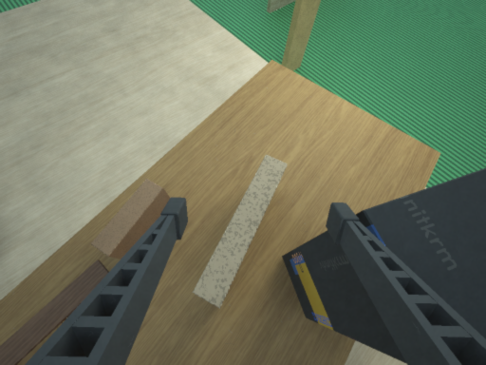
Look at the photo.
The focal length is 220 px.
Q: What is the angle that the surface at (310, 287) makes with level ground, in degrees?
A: Approximately 90°.
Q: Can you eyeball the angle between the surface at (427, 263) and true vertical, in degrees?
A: Approximately 90°.
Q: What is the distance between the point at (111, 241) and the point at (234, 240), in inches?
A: Approximately 5in.
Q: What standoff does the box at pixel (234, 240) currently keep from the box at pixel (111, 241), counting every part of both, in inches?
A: Approximately 4in.
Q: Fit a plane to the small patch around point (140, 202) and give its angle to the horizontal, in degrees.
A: Approximately 0°.
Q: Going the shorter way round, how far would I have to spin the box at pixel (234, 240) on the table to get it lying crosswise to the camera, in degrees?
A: Approximately 64°.
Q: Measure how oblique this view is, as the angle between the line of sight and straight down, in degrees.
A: Approximately 25°.
